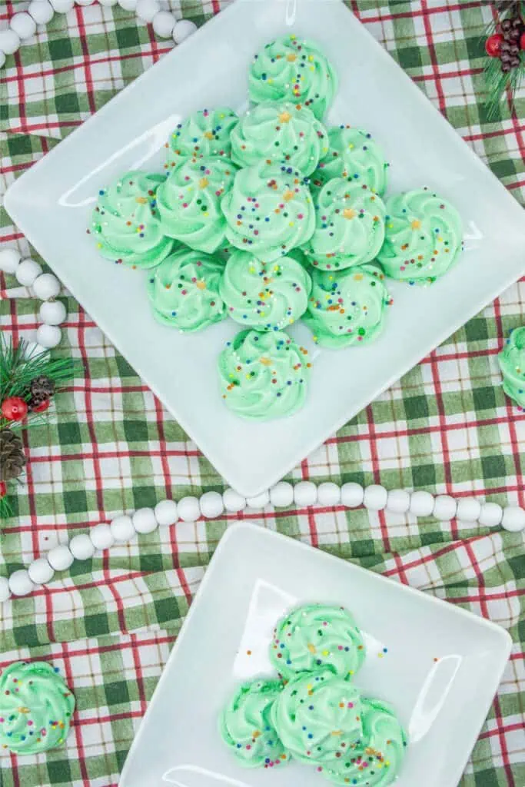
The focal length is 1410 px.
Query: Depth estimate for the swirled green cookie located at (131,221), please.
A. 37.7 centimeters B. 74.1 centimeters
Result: B. 74.1 centimeters
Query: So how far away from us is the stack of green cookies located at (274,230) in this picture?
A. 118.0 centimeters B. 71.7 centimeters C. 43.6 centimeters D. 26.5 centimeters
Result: B. 71.7 centimeters
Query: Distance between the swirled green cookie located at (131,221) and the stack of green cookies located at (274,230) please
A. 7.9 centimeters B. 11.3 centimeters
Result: A. 7.9 centimeters
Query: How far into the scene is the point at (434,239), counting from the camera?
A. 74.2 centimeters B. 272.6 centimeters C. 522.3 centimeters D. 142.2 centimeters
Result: A. 74.2 centimeters
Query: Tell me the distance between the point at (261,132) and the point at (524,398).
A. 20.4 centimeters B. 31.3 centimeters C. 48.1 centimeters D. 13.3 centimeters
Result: A. 20.4 centimeters
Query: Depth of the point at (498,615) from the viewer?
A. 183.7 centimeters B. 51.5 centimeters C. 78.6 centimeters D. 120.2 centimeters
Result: C. 78.6 centimeters
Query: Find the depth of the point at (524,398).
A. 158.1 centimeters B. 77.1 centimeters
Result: B. 77.1 centimeters
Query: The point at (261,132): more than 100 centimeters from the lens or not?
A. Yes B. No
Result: B. No
